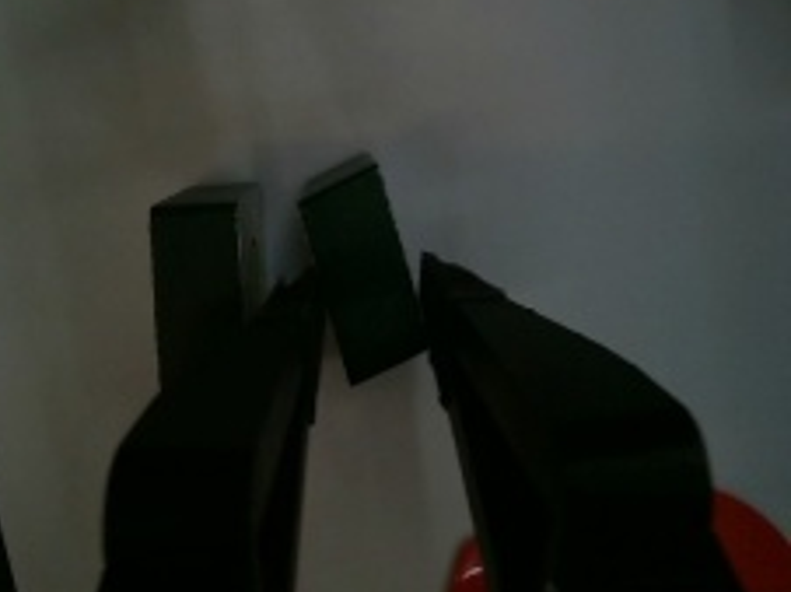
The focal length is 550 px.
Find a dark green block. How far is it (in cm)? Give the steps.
Location: (355, 239)
Edge pixels: (323, 279), (404, 255)
Apparent span = sqrt((404 - 323)^2 + (279 - 255)^2) = 84 px
Physical span: about 2.1 cm
Distance = focal length * physical span / apparent span = 550 * 2.1 / 84 = 13.8 cm
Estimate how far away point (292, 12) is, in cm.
16.2
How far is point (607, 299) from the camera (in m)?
0.174
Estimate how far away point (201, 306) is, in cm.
13.4
